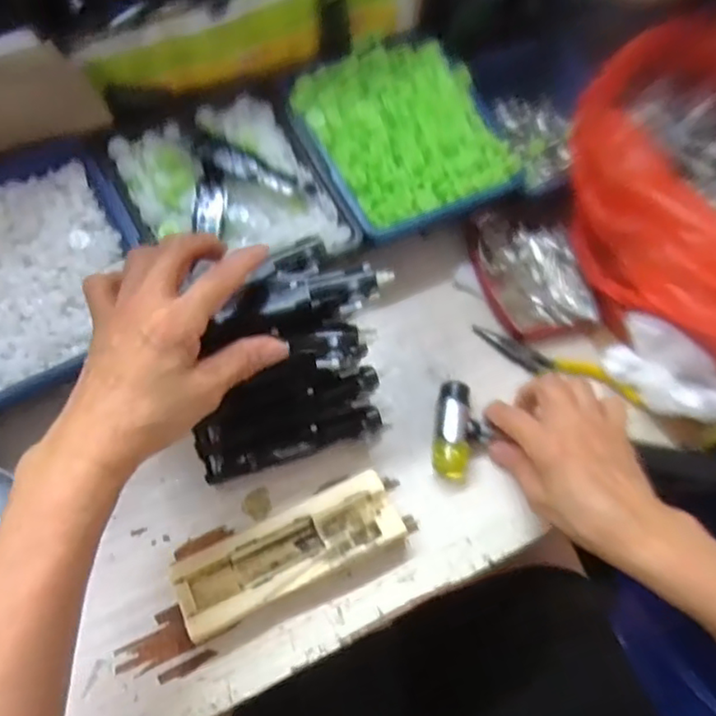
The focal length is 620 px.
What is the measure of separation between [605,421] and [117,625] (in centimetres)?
32.5

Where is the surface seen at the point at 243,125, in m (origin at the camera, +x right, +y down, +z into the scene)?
(-0.087, -0.177, 0.475)

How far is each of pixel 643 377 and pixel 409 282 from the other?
18.6 centimetres

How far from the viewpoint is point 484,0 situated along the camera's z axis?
0.53 m

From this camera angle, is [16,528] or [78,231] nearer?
[16,528]

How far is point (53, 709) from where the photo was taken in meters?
0.26

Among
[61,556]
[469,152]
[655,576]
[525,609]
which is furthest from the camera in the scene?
[525,609]

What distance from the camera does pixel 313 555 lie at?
0.38 metres

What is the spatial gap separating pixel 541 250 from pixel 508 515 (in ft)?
0.74

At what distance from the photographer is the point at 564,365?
472 mm

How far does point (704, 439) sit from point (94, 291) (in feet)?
1.32

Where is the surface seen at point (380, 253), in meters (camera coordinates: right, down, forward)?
(0.018, -0.085, 0.508)

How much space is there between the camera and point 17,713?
0.797ft

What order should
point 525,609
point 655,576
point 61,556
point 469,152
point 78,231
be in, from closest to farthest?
point 61,556 < point 655,576 < point 78,231 < point 469,152 < point 525,609

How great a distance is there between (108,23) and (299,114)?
0.14 m

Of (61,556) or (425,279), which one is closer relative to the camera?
(61,556)

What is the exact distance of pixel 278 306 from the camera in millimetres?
347

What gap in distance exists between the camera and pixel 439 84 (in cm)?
50.3

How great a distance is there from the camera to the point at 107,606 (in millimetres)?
377

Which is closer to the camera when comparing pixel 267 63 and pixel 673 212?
pixel 673 212

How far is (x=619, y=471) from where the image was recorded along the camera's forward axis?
371 millimetres

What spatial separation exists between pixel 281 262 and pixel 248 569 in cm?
19.5

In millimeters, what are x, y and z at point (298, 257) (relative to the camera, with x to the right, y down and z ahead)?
(-40, -68, 421)
